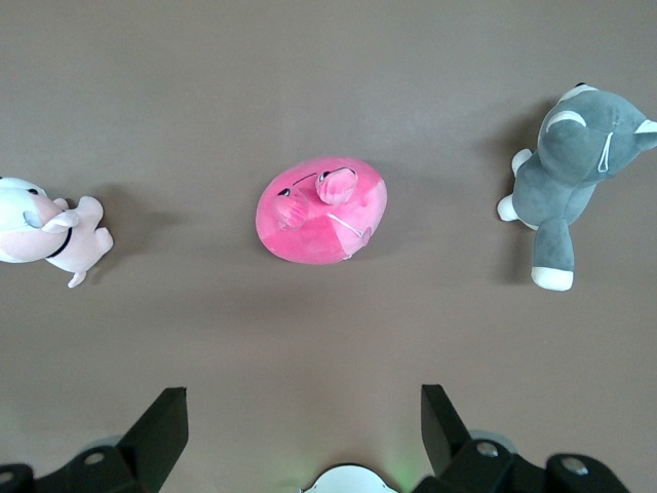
- Camera-to-spot at (524, 62) range? Measure in cm. Number only.
= 58.9
- Which of the spot at (249, 181) and the spot at (364, 175) is at the front, depth-wise?
= spot at (364, 175)
- Is the spot at (336, 96) less than 100 centimetres away from where the picture was taken? Reply YES or NO.
= YES
- What is the distance between the camera and the spot at (400, 159)? Measure in cm. Number only.
= 62.6
- So how far away from us is the spot at (306, 38) in this picture? Measure in cm. Number only.
= 59.6
- I'm checking: the spot at (399, 134) further than 32 centimetres from the camera? Reply YES or NO.
= YES
